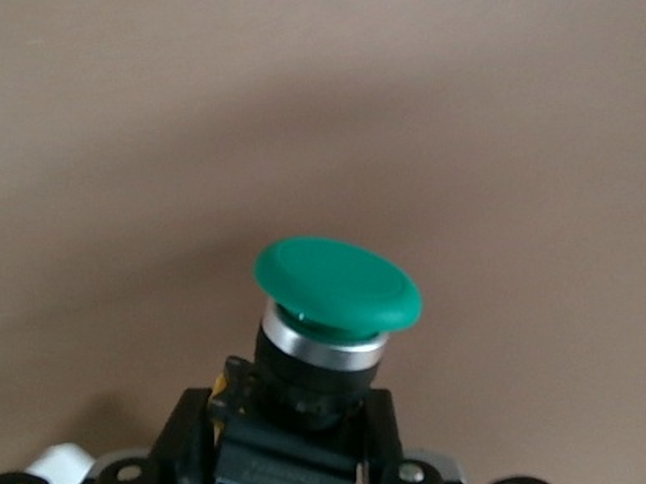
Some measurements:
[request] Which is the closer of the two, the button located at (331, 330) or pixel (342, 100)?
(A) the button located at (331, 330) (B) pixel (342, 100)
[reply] A
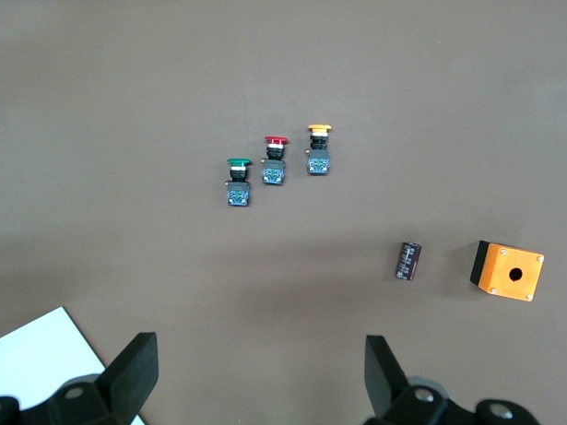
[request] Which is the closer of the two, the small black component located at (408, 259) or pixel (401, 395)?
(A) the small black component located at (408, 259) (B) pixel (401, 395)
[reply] B
